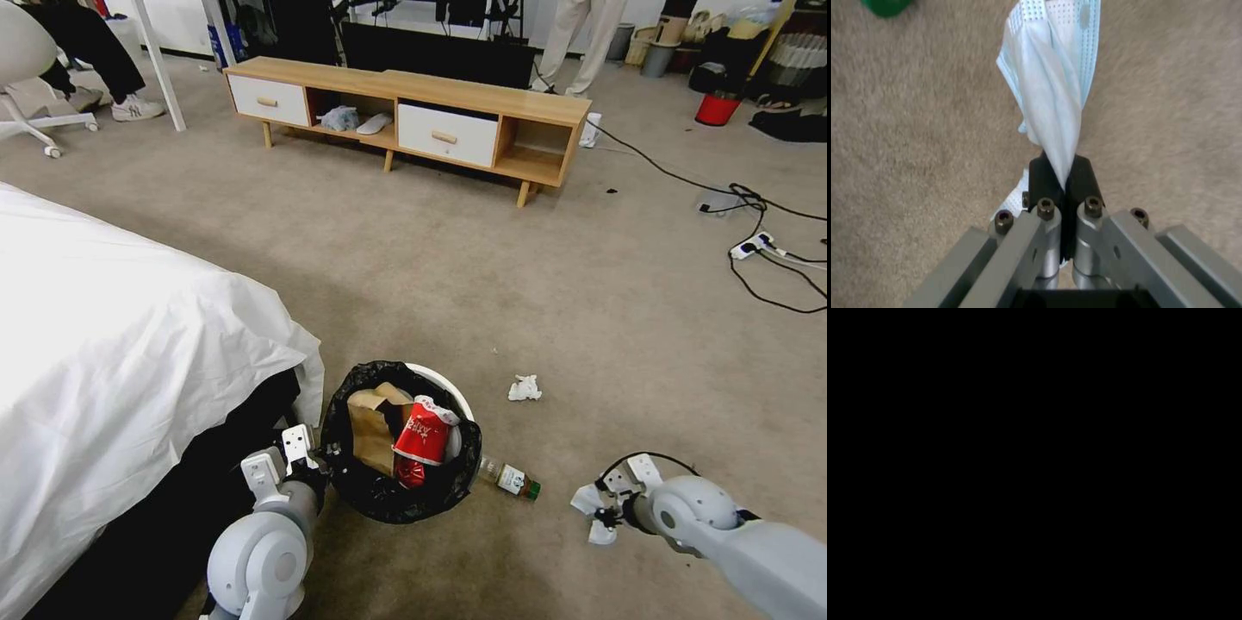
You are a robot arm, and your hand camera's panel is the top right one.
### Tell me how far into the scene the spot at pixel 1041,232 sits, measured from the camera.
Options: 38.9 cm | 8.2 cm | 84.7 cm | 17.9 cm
8.2 cm

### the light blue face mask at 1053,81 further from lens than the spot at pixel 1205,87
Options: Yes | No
No

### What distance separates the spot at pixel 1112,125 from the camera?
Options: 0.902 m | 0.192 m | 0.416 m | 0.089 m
0.192 m

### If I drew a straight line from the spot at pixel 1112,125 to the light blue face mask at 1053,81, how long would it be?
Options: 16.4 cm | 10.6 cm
10.6 cm

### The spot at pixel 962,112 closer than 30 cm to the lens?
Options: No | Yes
Yes

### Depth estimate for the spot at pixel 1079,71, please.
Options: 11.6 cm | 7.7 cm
11.6 cm

